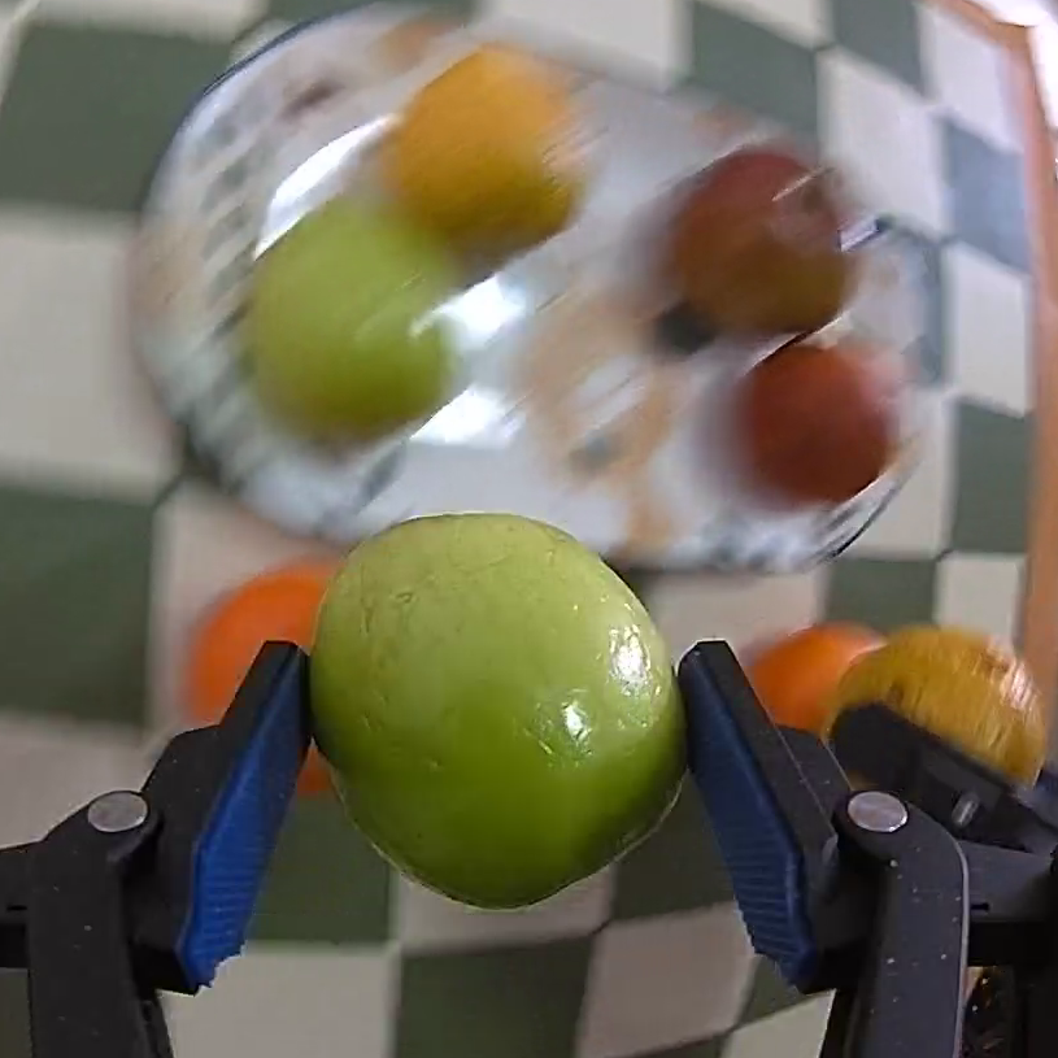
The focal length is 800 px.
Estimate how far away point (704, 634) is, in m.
0.274
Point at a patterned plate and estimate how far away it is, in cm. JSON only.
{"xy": [226, 255], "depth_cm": 21.0}
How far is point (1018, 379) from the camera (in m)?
0.345
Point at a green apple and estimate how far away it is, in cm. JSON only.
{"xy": [499, 709], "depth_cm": 9.5}
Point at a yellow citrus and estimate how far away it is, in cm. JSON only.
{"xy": [486, 151], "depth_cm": 19.0}
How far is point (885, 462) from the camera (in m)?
0.237
